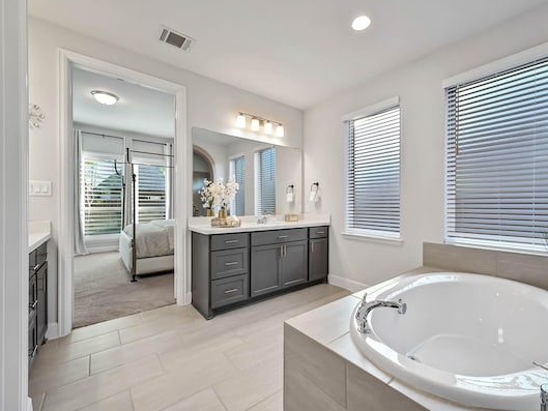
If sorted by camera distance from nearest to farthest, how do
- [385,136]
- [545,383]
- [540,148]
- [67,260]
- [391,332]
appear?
[545,383]
[391,332]
[540,148]
[67,260]
[385,136]

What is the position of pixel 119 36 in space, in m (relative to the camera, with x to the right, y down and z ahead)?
(-1.30, -1.44, 2.24)

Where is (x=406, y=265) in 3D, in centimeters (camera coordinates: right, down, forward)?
(136, 61, 240)

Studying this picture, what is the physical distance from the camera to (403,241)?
7.94ft

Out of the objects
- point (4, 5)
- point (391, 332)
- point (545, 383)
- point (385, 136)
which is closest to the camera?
point (545, 383)

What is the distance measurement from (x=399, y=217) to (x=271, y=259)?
4.72ft

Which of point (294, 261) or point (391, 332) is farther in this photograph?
point (294, 261)

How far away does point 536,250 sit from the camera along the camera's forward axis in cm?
164

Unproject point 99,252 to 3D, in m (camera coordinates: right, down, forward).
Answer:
(-3.40, 0.93, 5.15)

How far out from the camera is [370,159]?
111 inches

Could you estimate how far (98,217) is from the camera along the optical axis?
5.14 m

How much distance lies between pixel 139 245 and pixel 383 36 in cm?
369

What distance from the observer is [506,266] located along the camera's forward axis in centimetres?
174

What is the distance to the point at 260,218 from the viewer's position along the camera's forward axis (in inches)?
129

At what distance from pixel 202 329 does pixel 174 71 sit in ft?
8.25

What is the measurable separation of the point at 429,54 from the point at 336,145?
1298 mm

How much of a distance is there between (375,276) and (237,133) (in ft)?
7.66

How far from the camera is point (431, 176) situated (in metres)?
2.20

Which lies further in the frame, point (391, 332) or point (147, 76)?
point (147, 76)

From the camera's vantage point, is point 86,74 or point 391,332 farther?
point 86,74

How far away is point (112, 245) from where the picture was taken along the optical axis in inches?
208

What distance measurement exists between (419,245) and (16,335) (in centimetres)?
274

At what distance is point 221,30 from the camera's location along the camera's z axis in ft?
6.84
